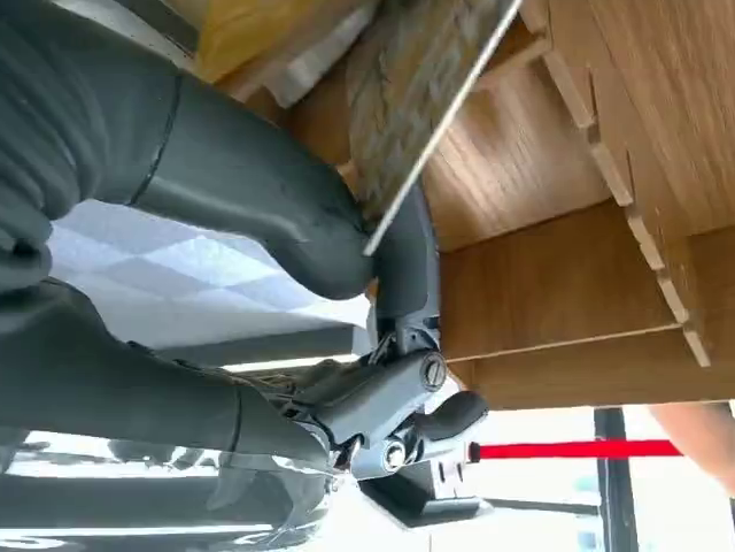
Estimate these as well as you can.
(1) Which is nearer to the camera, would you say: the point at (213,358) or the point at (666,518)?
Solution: The point at (666,518) is closer.
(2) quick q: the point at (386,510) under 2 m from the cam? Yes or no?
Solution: Yes
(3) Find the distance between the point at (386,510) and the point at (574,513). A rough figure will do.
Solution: Roughly 2.5 m in a straight line.
